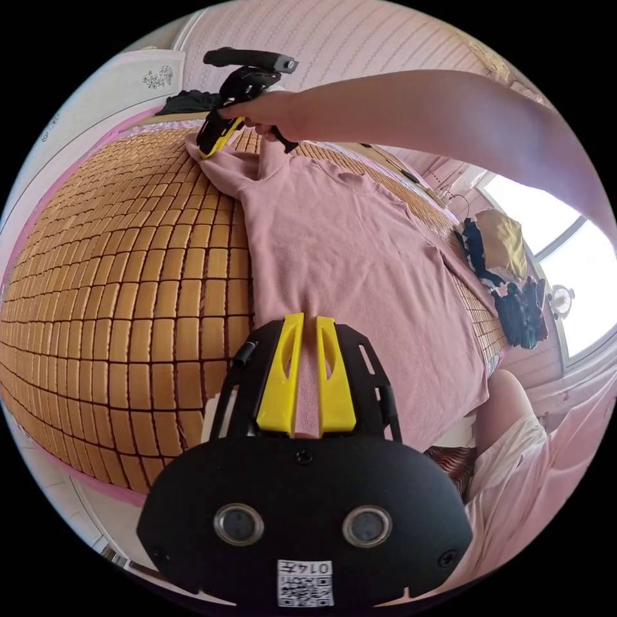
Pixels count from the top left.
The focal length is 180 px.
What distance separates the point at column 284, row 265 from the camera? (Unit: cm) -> Maybe 22.0 centimeters.
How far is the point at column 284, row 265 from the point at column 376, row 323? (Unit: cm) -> Around 14.5 centimeters, point to point.
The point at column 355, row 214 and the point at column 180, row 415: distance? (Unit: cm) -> About 43.5 centimeters apart.
